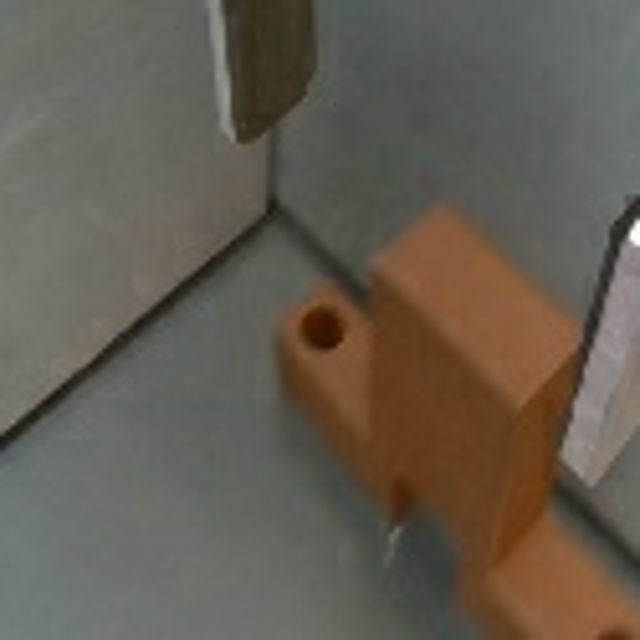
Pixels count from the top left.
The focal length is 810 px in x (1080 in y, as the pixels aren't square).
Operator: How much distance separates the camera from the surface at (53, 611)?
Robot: About 30.2 cm
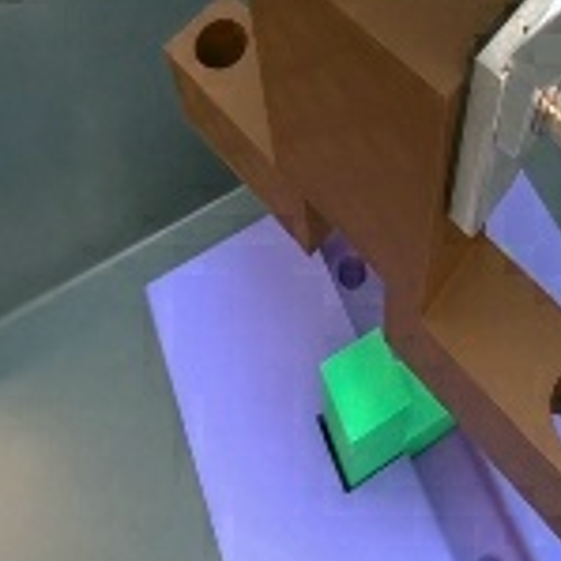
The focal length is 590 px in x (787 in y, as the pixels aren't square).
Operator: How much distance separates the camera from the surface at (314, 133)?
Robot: About 15.2 cm
